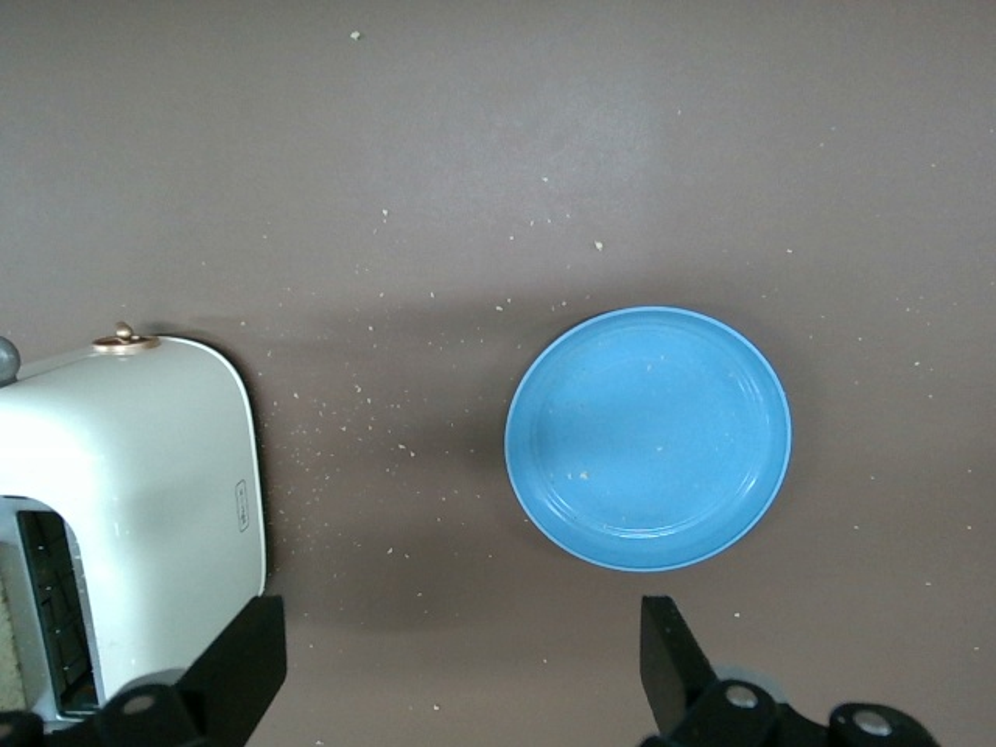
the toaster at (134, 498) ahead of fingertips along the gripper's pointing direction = 15.3 centimetres
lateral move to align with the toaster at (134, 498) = 18.6 centimetres to the left
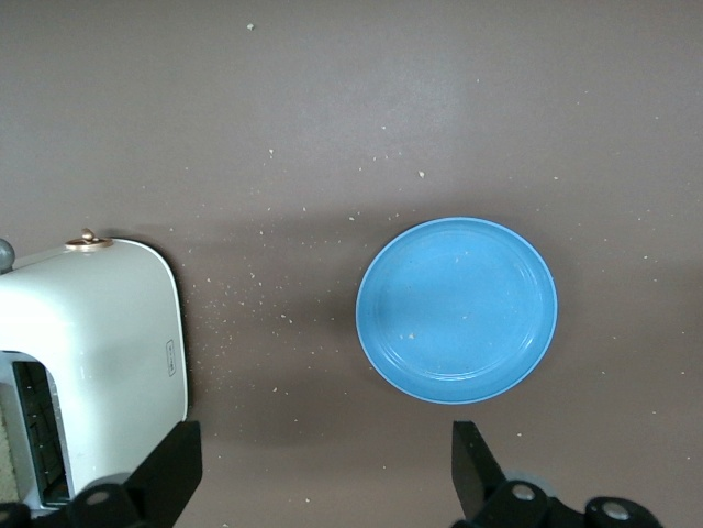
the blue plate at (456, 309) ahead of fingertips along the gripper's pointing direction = 27.8 centimetres
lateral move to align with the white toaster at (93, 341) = 18.7 centimetres to the left
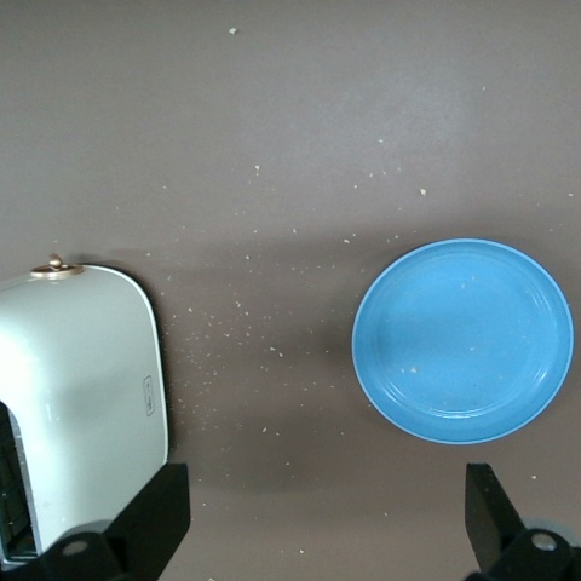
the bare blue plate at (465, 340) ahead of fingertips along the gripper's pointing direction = 27.9 centimetres
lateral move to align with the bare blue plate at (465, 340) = 11.0 centimetres to the right
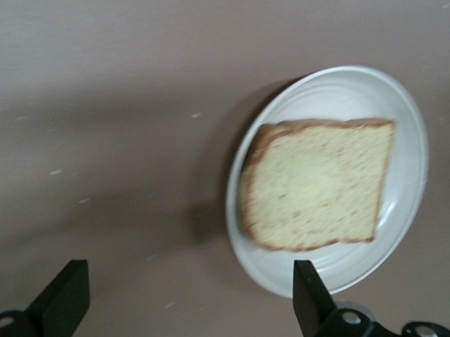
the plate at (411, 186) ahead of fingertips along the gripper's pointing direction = 17.4 centimetres
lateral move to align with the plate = 20.4 centimetres to the right
